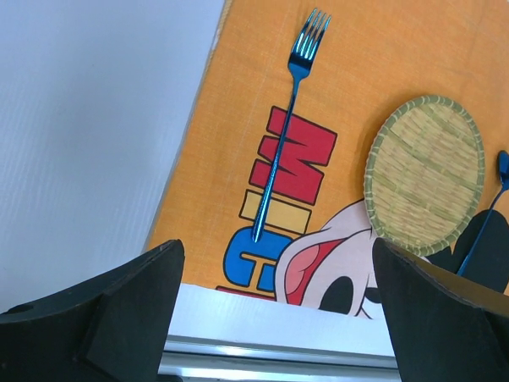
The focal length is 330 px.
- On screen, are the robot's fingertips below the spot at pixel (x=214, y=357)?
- No.
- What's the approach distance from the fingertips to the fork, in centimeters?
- 23 centimeters.
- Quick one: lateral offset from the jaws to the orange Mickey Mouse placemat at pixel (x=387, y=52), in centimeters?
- 11 centimeters to the right.
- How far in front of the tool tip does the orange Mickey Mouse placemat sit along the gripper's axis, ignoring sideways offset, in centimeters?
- 26 centimeters.
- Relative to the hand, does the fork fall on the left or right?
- Right.
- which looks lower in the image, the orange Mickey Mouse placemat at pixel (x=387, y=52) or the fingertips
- The fingertips.
